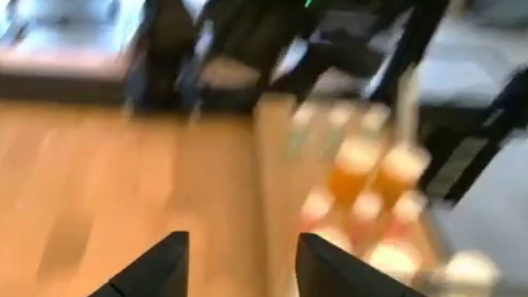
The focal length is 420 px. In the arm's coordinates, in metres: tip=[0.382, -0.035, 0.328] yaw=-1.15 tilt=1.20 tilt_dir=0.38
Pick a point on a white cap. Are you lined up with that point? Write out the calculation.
White cap: pixel (407, 209)
Going straight down, the gripper lands: below the image
Error right in the image ≈ 0.221 m
Error up in the image ≈ 0.237 m
Image right, in the arm's axes = (cos(yaw), sin(yaw)) = (cos(-1.15), sin(-1.15)) = (0.408, -0.913)
Image up, in the arm's axes = (-sin(yaw), cos(yaw)) = (0.913, 0.408)
Move = error right × image right + error up × image up = 0.221 × (0.408, -0.913) + 0.237 × (0.913, 0.408) = (0.307, -0.105) m
New position = tip + move = (0.382, -0.035) + (0.307, -0.105) = (0.689, -0.140) m
Length of the move = √(0.307² + (-0.105)²) = 0.324 m
Lined up (within 0.02 m)? 0.324 ≥ 0.02, so no
